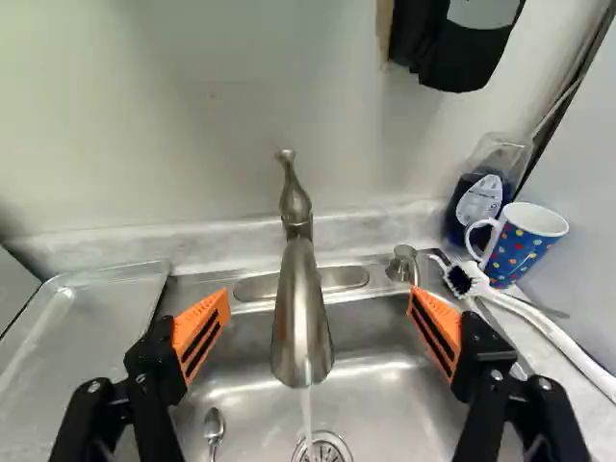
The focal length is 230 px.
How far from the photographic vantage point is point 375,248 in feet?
1.684

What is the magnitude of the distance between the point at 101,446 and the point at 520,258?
50.4 cm

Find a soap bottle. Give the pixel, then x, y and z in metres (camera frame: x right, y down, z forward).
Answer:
(482, 197), at (0.290, -0.074, 0.400)

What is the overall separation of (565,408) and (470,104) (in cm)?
43.0

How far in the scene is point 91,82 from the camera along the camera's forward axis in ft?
0.935

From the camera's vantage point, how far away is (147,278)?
452 mm

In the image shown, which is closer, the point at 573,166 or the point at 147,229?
the point at 573,166

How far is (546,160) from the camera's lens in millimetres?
372

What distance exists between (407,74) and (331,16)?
13.0cm

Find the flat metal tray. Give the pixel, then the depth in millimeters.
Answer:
(81, 333), 377 millimeters

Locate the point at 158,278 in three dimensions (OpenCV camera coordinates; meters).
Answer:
(-0.308, 0.075, 0.444)

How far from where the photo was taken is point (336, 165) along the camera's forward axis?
0.411 meters

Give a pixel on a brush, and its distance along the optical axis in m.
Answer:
[461,280], 0.404 m

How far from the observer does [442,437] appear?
0.416m

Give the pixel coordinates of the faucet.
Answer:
(301, 322)

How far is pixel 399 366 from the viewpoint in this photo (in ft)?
1.663

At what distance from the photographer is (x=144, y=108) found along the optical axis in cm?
31.5

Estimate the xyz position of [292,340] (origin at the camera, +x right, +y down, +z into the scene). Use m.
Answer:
(-0.019, 0.075, 0.172)

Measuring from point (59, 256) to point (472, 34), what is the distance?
714 millimetres

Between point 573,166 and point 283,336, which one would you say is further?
point 573,166

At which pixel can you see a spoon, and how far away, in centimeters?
(213,425), 43.0 centimeters
